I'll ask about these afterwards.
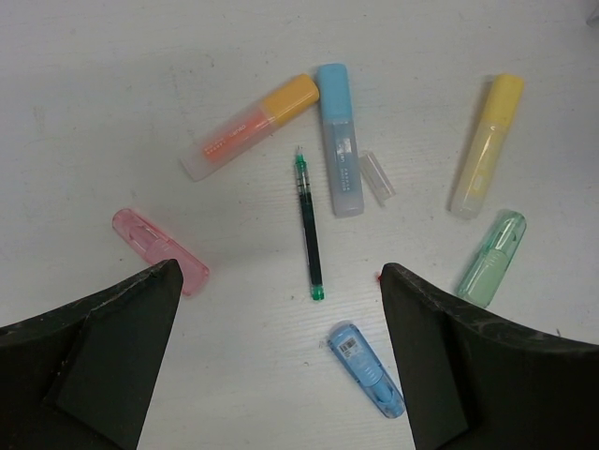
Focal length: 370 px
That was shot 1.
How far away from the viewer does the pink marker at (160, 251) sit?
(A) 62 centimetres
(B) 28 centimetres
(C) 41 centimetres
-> B
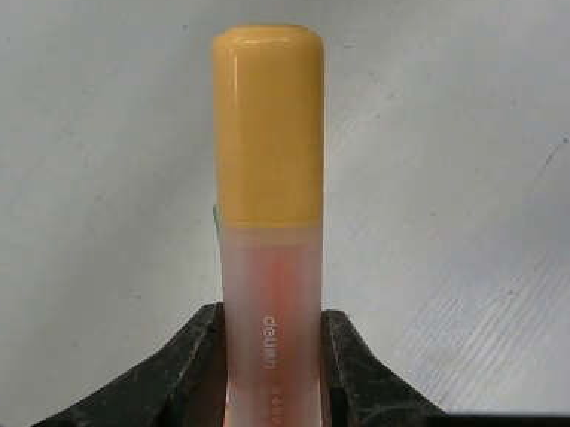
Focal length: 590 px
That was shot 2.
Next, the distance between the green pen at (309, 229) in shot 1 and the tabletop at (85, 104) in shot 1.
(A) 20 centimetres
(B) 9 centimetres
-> A
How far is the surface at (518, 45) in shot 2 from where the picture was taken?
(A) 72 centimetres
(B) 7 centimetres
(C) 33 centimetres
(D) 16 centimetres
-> C
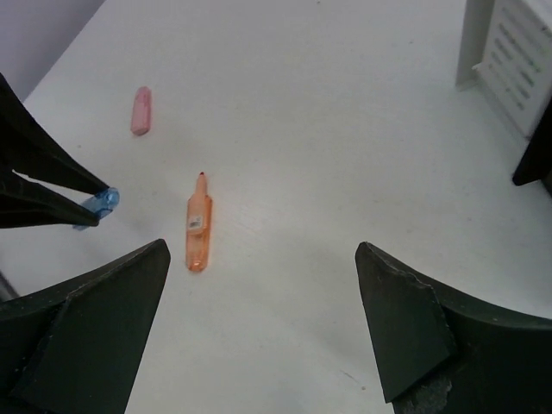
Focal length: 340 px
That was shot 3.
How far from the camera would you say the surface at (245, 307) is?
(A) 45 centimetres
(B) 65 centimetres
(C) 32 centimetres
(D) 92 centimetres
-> C
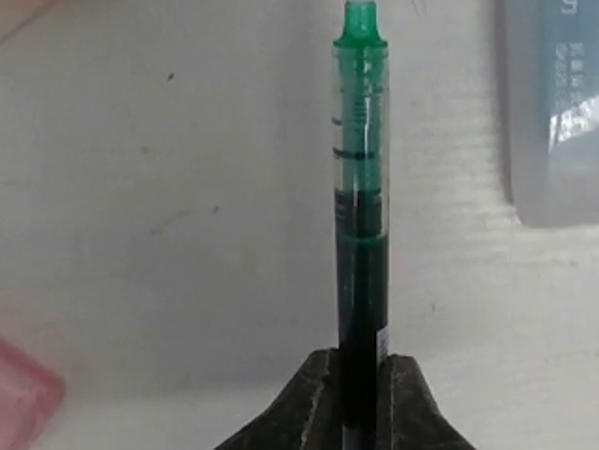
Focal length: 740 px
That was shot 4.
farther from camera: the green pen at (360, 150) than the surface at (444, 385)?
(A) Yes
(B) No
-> B
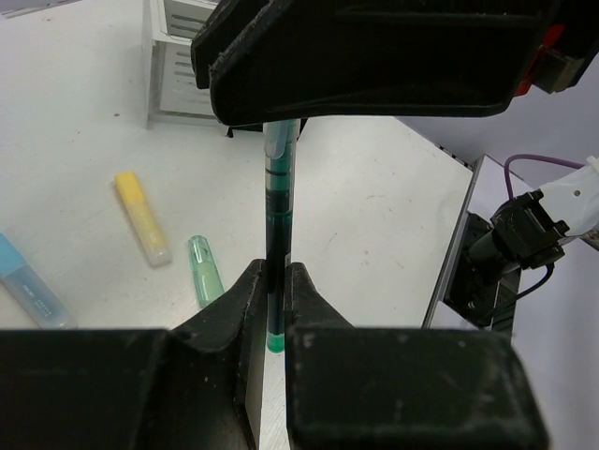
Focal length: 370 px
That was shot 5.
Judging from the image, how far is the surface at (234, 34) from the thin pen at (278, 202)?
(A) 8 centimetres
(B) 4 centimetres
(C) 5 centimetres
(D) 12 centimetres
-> C
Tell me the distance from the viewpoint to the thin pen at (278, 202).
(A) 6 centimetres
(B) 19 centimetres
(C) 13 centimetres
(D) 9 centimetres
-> C
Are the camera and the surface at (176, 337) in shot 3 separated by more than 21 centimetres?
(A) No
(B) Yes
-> B
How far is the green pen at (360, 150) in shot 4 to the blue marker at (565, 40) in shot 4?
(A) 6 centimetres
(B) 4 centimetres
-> B
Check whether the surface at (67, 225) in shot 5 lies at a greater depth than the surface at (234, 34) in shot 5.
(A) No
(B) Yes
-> B
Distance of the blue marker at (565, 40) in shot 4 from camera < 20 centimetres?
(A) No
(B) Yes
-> B
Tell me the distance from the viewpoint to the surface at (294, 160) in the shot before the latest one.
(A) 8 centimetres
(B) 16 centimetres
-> B
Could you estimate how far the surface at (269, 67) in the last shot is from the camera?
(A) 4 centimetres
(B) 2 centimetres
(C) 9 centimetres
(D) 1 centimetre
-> C
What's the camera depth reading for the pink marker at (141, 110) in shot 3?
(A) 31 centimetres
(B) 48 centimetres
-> B
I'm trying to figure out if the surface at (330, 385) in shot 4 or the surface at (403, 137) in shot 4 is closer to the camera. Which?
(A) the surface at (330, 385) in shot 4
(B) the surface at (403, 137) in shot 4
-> A
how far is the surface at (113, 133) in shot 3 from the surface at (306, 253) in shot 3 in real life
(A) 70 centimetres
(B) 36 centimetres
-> B
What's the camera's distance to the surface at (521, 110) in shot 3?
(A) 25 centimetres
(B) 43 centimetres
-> A
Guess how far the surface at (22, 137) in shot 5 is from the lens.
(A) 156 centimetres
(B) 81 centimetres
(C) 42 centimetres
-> C
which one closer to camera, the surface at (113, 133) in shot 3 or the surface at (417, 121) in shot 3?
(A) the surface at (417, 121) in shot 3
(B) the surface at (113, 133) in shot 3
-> A
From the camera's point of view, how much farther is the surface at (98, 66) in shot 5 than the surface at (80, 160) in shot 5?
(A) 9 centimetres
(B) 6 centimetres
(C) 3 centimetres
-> A
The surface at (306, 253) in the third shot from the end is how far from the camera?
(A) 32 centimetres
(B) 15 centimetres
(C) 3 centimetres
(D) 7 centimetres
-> A
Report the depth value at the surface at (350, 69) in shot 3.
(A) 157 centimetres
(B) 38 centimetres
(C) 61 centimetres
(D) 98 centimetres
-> B
